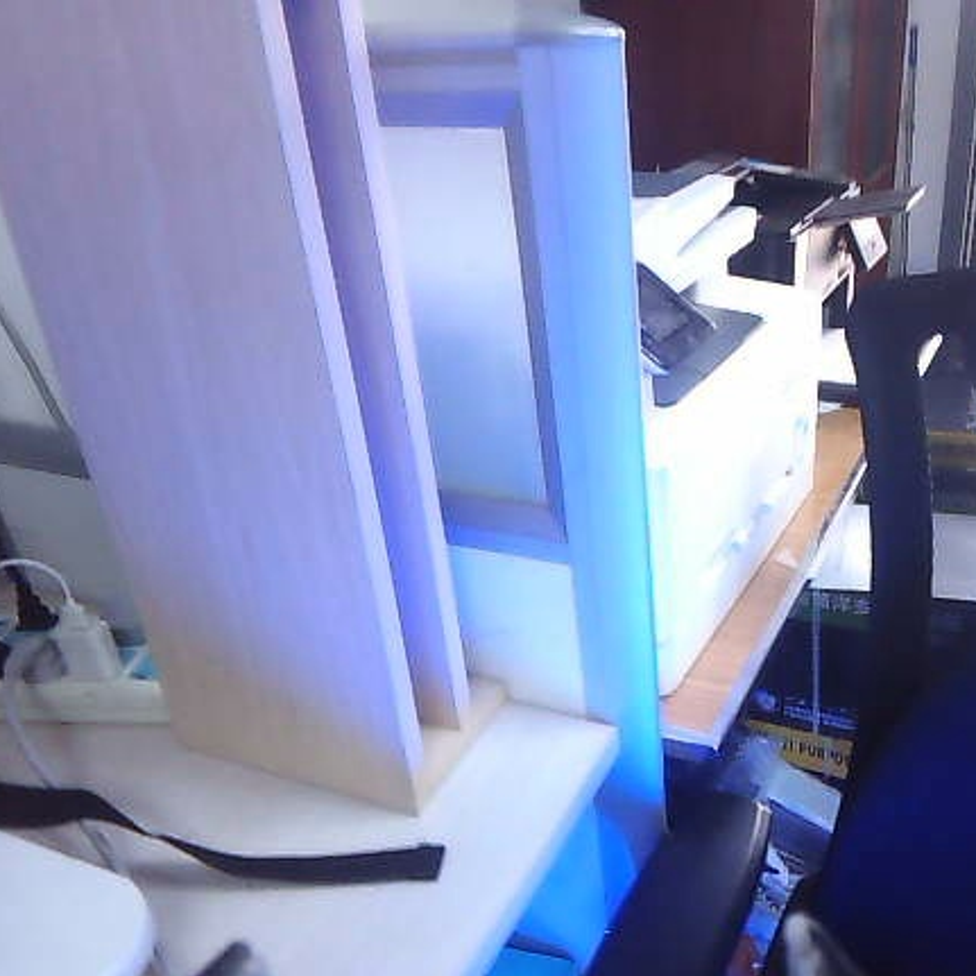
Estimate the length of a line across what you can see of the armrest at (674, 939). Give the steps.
Real size ≈ 7.8 cm
Edge pixels: (620, 912), (725, 965)
Size in pixels = √((725 - 620)² + (965 - 912)²) = 118 px
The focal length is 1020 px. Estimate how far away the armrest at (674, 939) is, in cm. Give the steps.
Distance from the camera = focal length × real size / size in pixels = 1020 × 7.8 / 118 = 67.4 cm
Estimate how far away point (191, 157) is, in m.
0.50
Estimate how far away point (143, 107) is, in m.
0.49
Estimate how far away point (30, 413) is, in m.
0.85
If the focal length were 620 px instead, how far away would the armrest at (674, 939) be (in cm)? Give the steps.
Distance from the camera = focal length × real size / size in pixels = 620 × 7.8 / 118 = 41.0 cm
